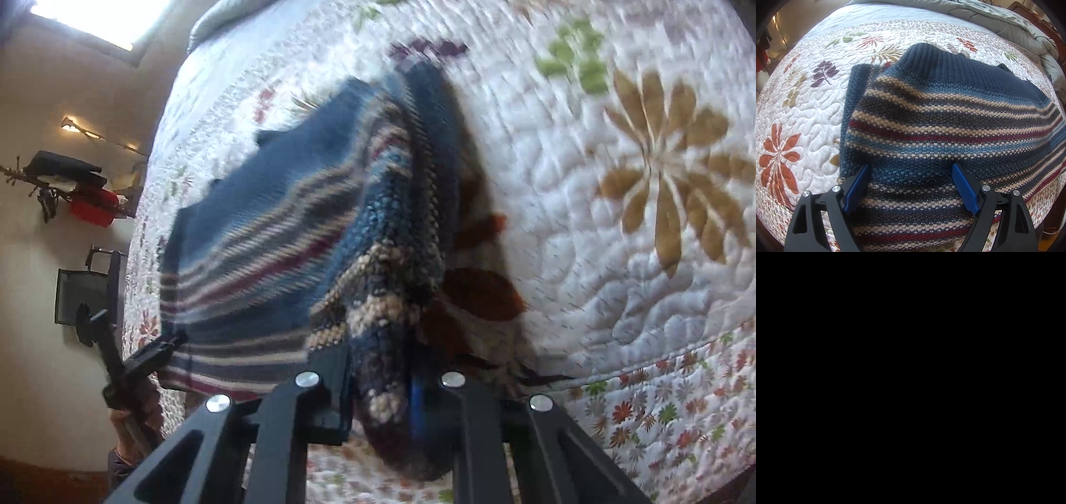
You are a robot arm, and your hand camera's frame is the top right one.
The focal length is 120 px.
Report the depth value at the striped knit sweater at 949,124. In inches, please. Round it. 4 in
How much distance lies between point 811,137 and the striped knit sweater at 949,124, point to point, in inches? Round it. 7 in
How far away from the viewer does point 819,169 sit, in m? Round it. 0.10 m
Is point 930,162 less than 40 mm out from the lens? no
